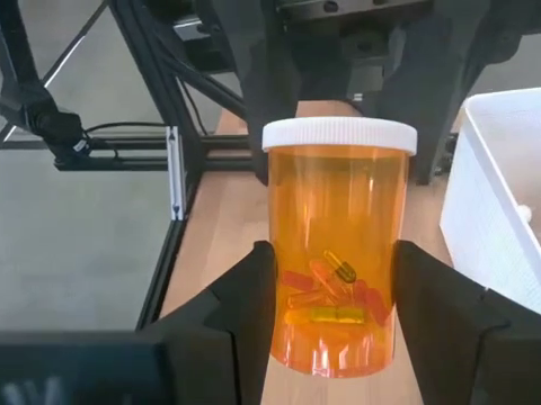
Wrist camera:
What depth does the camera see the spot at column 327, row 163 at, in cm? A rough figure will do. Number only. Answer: 9
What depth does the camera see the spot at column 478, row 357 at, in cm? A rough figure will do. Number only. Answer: 6
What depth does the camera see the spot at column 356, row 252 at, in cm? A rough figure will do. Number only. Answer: 9
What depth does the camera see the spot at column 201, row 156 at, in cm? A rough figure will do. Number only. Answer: 65
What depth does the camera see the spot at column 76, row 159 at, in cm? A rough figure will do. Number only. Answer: 69
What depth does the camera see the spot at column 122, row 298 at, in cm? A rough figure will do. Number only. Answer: 145
